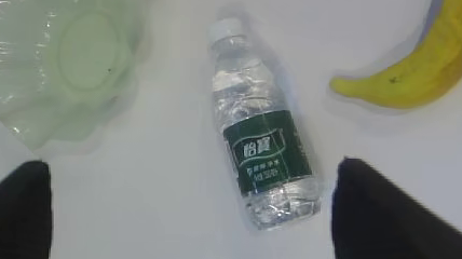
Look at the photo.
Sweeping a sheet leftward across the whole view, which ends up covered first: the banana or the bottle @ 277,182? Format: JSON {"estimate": "the banana"}
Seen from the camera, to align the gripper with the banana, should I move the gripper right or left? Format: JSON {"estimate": "right"}
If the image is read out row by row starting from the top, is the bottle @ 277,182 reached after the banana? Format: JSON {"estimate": "yes"}
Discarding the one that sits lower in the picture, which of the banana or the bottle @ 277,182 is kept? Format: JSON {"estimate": "the banana"}
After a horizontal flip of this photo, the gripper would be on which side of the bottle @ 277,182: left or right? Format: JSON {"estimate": "right"}
